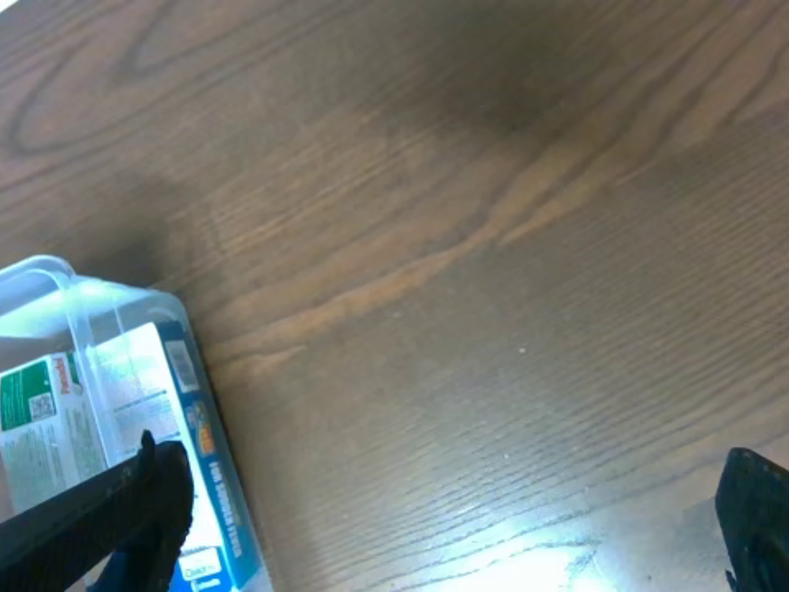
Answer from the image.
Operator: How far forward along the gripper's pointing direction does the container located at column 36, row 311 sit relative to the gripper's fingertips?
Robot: About 24.4cm.
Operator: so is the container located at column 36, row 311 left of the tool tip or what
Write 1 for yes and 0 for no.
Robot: 1
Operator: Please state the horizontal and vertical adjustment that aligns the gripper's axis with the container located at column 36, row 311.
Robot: Left: 28.2cm, then down: 8.7cm.
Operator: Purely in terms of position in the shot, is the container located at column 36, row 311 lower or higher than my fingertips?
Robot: Higher.
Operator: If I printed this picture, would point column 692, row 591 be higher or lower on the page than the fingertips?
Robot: Lower.
